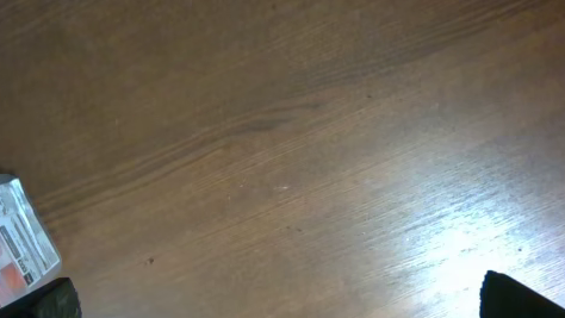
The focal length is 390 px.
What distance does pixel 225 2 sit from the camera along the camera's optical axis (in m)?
0.351

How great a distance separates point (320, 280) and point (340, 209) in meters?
0.079

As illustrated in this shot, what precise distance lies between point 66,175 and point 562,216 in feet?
1.641

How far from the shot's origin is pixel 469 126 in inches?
15.07

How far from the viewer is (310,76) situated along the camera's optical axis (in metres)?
0.366

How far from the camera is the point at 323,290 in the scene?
0.405 m

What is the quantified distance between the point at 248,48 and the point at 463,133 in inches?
8.79

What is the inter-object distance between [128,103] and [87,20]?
0.083 metres

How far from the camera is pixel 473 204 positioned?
1.302ft

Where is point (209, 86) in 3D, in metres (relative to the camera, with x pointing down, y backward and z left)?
(-0.069, -0.363, 0.069)

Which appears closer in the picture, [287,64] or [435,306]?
[287,64]

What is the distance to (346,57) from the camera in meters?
0.365

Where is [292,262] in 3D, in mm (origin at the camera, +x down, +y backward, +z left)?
(106, -398, -10)

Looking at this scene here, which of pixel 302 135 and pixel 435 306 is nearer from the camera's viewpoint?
pixel 302 135

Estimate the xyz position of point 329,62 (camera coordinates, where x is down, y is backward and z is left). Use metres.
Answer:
(-0.091, -0.365, -0.044)

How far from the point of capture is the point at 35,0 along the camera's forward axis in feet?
1.119

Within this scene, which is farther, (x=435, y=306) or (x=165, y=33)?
(x=435, y=306)

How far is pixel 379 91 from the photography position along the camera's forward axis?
0.372 metres

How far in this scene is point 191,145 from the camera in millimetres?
371

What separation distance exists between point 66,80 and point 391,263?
1.209 ft

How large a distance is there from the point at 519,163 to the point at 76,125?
435mm
